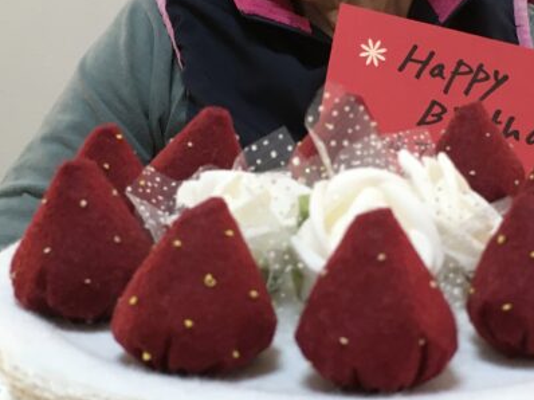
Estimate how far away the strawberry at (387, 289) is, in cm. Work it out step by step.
Opposite edges: (345, 231), (435, 379)
Actual span ≈ 5.2 cm
Span in the image = sqrt((435 - 345)^2 + (379 - 231)^2) = 173 px
Focal length ≈ 1150 px
Depth = focal length * actual span / span in the image = 1150 * 5.2 / 173 = 34.6 cm
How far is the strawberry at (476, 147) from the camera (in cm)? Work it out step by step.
Opposite edges: (455, 111), (515, 196)
Actual span ≈ 5.4 cm
Span in the image = sqrt((515 - 455)^2 + (196 - 111)^2) = 104 px
Depth = focal length * actual span / span in the image = 1150 * 5.4 / 104 = 59.7 cm
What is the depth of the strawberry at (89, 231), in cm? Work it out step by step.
Opposite edges: (103, 171), (24, 309)
Actual span ≈ 5.6 cm
Span in the image = sqrt((103 - 24)^2 + (309 - 171)^2) = 159 px
Depth = focal length * actual span / span in the image = 1150 * 5.6 / 159 = 40.5 cm
